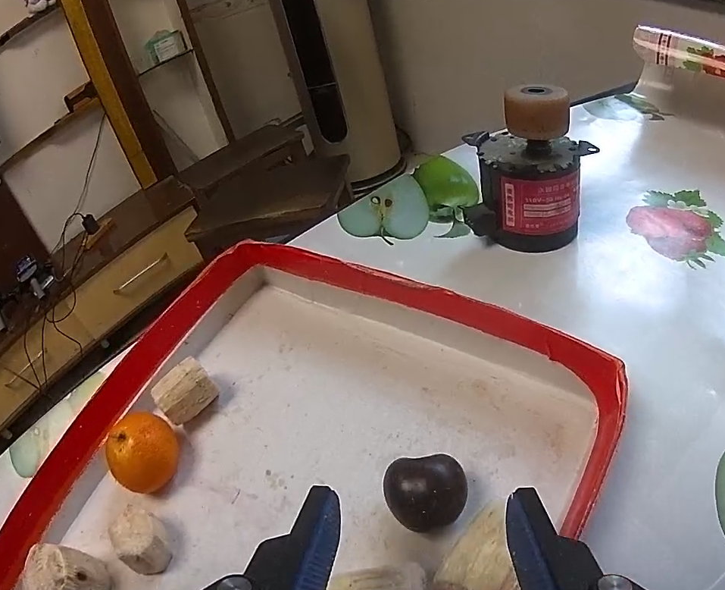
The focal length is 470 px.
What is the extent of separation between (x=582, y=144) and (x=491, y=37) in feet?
4.825

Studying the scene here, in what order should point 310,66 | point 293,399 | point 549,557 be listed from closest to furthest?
point 549,557
point 293,399
point 310,66

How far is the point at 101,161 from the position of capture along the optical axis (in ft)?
5.509

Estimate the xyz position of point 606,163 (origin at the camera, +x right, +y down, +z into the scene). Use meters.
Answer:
(0.181, -0.108, 0.314)

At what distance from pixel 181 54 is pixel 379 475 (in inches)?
75.22

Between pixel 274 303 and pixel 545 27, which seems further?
pixel 545 27

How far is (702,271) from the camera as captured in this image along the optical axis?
212mm

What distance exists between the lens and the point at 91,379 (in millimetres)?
241

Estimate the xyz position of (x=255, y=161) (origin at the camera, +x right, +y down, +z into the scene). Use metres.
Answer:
(-0.326, -0.411, 1.356)

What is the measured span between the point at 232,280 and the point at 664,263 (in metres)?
0.241

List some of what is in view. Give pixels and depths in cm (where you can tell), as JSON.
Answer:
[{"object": "plum", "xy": [423, 492], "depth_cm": 13.9}, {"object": "red-rimmed white tray", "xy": [604, 432]}, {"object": "red label", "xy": [530, 190], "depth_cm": 23.0}, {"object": "orange", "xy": [142, 453], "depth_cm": 17.1}]

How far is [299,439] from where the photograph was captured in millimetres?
187

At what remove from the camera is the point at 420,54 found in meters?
1.727

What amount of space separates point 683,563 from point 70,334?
1.766m

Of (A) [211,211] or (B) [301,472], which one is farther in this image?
(A) [211,211]

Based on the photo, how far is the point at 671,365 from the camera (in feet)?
0.573

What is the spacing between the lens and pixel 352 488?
0.543 ft

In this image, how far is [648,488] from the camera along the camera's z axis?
5.44 inches
